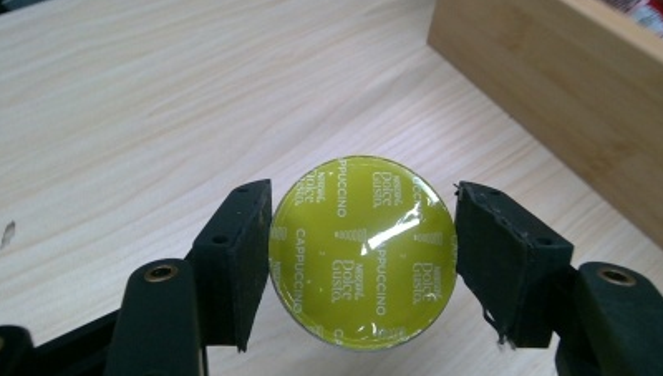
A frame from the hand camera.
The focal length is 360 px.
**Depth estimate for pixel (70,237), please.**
194 mm.

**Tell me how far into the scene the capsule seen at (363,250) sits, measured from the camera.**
84 mm.

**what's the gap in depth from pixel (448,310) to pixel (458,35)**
67 mm.

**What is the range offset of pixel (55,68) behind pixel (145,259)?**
78 mm.

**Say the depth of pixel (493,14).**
204 mm.

